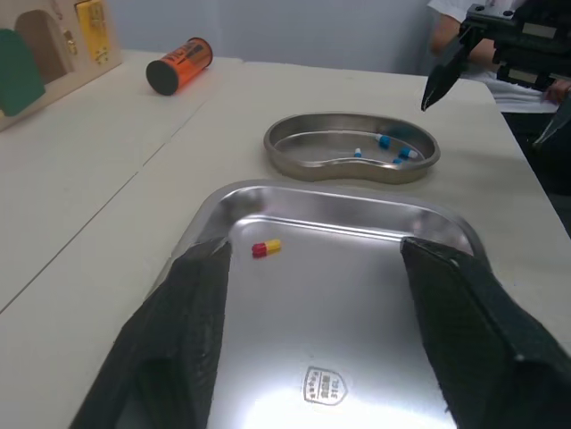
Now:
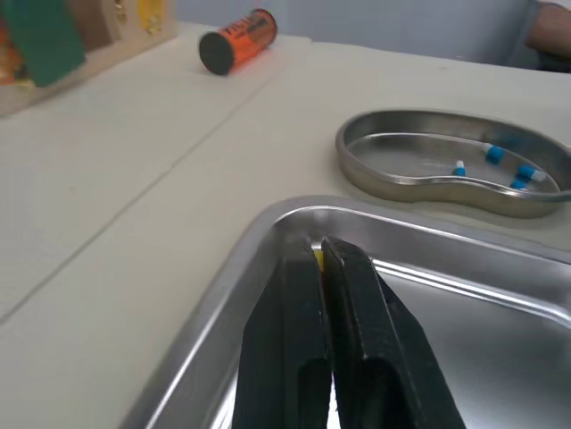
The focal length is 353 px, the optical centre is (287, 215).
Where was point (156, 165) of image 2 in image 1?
[123, 173]
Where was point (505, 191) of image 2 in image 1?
[384, 165]
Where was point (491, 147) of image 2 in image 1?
[381, 136]
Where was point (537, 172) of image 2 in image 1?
[412, 151]
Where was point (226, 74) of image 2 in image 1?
[172, 94]
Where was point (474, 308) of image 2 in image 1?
[361, 243]
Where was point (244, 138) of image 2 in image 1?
[193, 145]
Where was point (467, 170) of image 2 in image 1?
[362, 154]
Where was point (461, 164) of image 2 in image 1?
[358, 150]
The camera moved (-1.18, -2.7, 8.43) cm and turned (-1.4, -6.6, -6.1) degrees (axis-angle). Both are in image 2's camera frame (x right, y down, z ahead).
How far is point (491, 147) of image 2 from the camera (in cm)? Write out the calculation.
In image 1: (381, 136)
Lens distortion: small
Without the rotation = (381, 136) rotated by (1.4, 6.6, 6.1) degrees = (436, 137)
Shift in x = 436 − 491 = -55 px
Pixels from centre = 436 − 287 = 149 px
Depth = (focal length × move right − pixels from centre × move ahead) ÷ shift = (353 × (-1.18) − 149 × 8.43) ÷ (-55) = (-416.54 − 1256.07) ÷ (-55) = -1672.61 ÷ (-55) = 30.4 cm
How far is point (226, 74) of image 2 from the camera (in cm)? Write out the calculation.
In image 1: (172, 94)
Lens distortion: small
Without the rotation = (172, 94) rotated by (1.4, 6.6, 6.1) degrees = (228, 79)
Shift in y = 79 − 74 = 5 px, too small to triangulate
Estimated depth ≈ 43.7 cm
